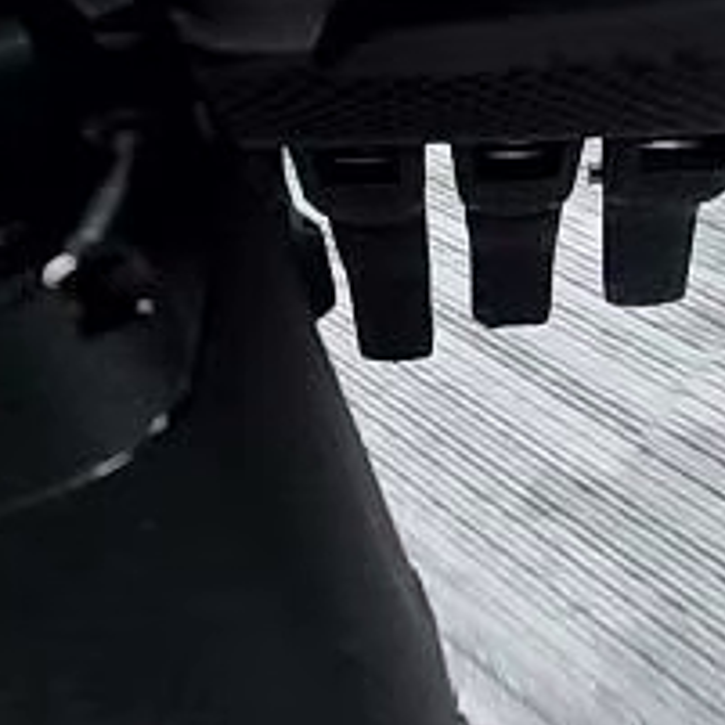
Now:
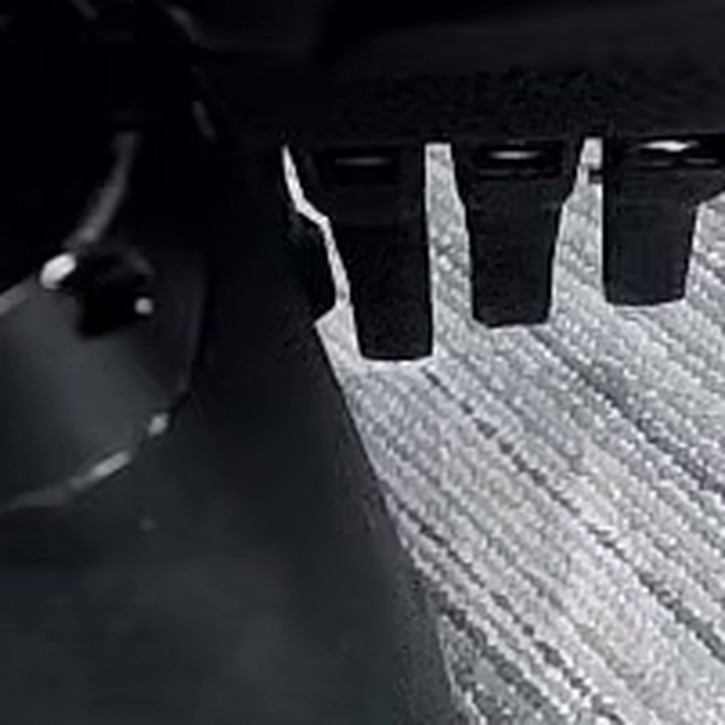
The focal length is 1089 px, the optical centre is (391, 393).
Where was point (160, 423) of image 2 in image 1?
on the gripper
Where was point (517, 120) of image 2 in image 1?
on the gripper
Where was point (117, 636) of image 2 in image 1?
on the gripper
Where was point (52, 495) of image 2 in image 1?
on the gripper
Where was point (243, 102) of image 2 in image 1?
on the gripper
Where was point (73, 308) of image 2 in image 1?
on the gripper
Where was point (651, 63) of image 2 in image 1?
on the gripper
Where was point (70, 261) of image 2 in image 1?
on the gripper
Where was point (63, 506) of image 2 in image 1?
on the gripper
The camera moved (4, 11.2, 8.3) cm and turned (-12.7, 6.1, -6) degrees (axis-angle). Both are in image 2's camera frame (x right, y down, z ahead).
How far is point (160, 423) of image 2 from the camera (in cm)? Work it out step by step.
Match in image 1: it moves with the camera, so can't triangulate
Estimated depth: about 6.3 cm
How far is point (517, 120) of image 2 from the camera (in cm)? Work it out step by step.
Match in image 1: it moves with the camera, so can't triangulate
Estimated depth: about 7.1 cm
